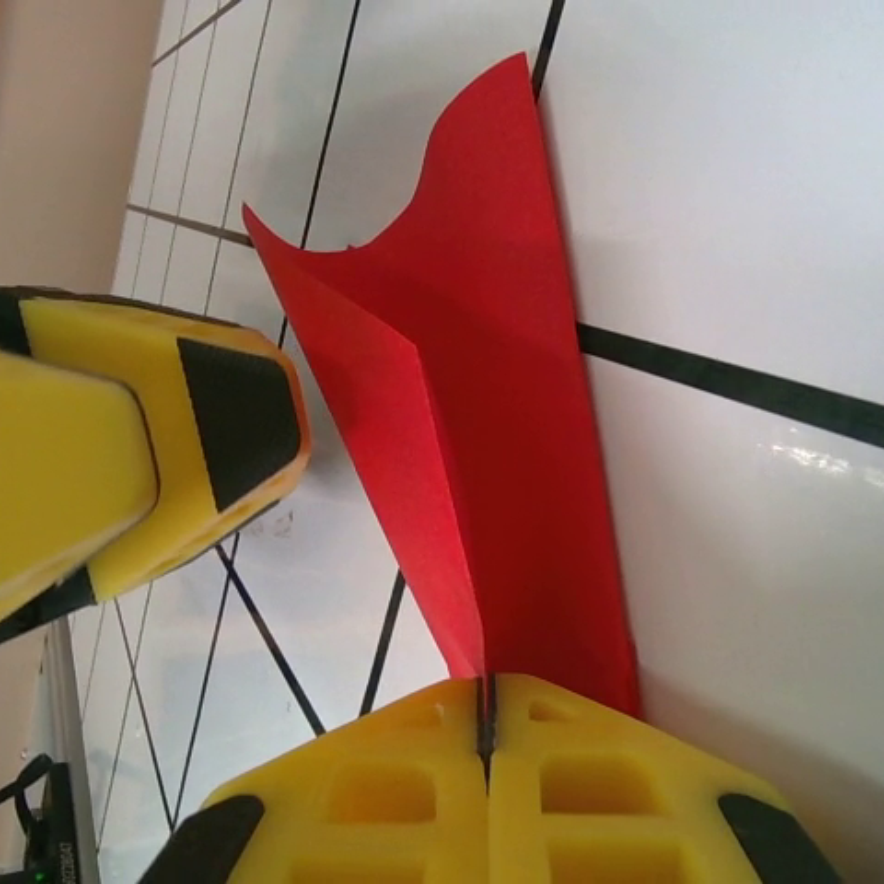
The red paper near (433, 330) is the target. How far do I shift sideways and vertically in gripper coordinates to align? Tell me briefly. You'd move 0.9cm left and 3.3cm up.
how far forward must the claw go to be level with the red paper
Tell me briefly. Around 5.9cm forward.
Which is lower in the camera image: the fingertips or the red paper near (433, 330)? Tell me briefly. The fingertips are lower in the camera image.
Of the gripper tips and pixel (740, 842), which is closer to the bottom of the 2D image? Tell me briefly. Pixel (740, 842) is closer to the bottom edge than the gripper tips.
